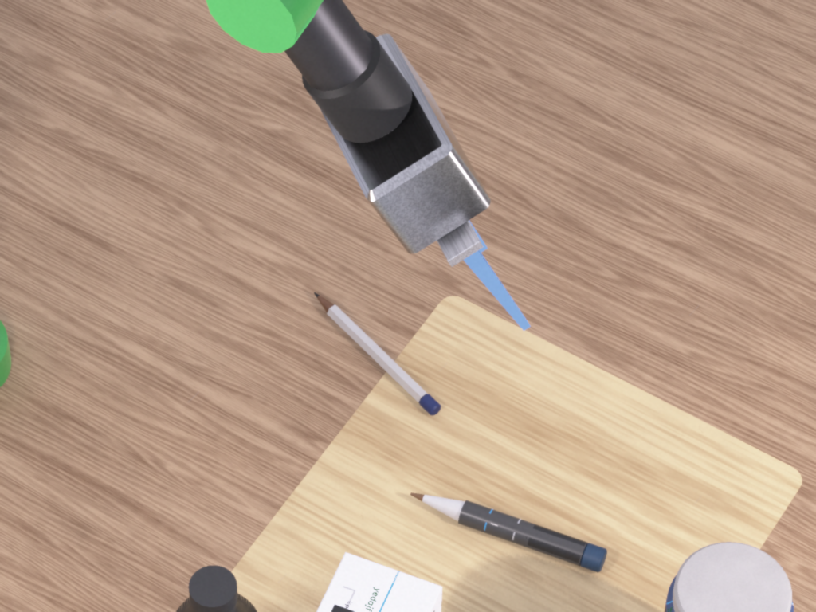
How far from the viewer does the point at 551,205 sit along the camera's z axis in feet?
7.093

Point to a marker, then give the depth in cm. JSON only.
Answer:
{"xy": [519, 531], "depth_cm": 197.1}

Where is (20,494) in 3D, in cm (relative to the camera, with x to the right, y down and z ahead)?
(-27.2, 13.2, 200.2)

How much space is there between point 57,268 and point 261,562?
298 millimetres

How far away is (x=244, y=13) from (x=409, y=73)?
5.38 inches

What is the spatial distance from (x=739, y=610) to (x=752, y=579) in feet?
0.080

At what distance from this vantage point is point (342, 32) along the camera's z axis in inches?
57.92

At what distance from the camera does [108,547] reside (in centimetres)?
197.8

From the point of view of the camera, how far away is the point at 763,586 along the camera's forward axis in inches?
71.11

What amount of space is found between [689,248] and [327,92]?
2.283ft

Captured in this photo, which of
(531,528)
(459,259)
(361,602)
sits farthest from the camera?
(531,528)

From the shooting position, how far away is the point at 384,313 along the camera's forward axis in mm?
2100

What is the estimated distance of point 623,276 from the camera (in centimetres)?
212.3

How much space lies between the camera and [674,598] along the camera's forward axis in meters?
1.805

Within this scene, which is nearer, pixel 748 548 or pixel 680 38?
pixel 748 548

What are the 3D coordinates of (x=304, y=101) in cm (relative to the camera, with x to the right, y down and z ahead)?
(-8.0, -15.9, 221.9)

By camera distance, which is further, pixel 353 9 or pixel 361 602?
pixel 353 9

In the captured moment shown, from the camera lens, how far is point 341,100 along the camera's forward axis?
1.496 meters
